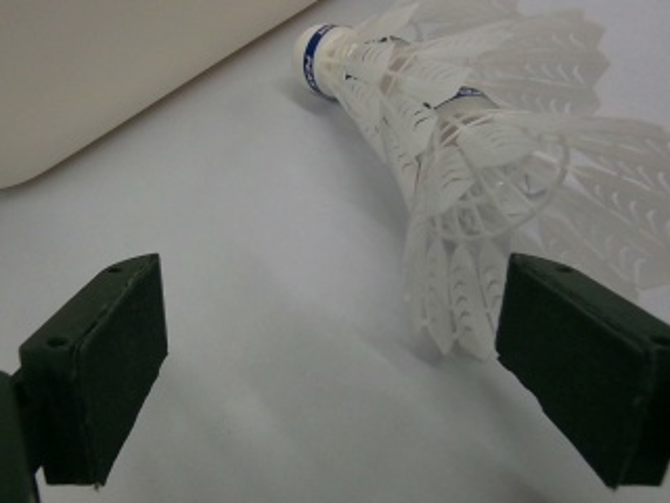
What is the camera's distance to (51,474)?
0.203ft

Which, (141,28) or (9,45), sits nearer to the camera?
(9,45)

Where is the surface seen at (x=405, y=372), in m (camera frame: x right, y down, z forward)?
(0.018, 0.031, 0.119)

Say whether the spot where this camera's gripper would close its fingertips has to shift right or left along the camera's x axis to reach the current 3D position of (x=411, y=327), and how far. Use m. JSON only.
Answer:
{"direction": "right", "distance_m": 0.022}

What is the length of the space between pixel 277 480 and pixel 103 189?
122 millimetres

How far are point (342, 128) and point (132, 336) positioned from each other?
0.123 meters

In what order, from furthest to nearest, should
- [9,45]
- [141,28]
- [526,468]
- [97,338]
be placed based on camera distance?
[141,28]
[9,45]
[526,468]
[97,338]

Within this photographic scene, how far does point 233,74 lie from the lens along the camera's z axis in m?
0.202

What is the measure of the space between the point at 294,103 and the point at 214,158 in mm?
42

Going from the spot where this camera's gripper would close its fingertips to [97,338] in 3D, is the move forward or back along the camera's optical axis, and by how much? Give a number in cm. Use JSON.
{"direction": "back", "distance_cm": 4.9}

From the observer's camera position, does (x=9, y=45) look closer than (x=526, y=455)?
No

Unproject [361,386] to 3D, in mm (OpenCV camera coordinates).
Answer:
(6, 34, 117)

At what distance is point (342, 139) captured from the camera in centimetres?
17.2

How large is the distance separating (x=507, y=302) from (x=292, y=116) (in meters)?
0.122

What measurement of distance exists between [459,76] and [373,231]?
0.052 metres

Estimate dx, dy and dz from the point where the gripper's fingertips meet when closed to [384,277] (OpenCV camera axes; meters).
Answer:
(0.016, 0.001, 0.023)

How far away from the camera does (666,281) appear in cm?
12.8

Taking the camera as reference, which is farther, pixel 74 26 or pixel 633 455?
pixel 74 26

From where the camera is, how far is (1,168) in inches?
6.03

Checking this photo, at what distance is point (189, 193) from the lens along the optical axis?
0.160 m

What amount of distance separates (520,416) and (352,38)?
12.4cm

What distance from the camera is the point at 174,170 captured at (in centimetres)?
16.8

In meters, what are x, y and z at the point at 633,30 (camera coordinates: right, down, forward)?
(0.123, -0.092, 0.200)

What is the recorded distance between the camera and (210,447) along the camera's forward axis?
10.9 cm

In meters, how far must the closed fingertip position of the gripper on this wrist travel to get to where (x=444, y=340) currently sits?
0.036

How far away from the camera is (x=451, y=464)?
10.6cm

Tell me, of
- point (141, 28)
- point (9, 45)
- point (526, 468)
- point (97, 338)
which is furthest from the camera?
point (141, 28)
